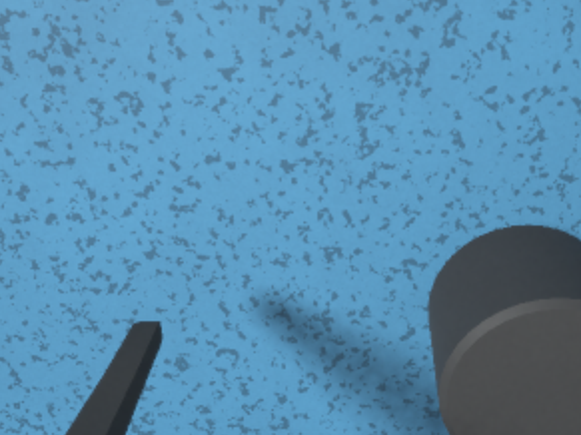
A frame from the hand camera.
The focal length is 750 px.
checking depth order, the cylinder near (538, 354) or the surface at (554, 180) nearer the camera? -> the cylinder near (538, 354)
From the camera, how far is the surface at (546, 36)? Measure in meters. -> 0.140 m
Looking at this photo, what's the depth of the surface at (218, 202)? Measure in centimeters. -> 16.2 cm
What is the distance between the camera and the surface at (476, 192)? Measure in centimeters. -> 15.5 cm
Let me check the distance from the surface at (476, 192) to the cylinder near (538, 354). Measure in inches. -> 1.5 in
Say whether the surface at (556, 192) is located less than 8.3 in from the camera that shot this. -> yes
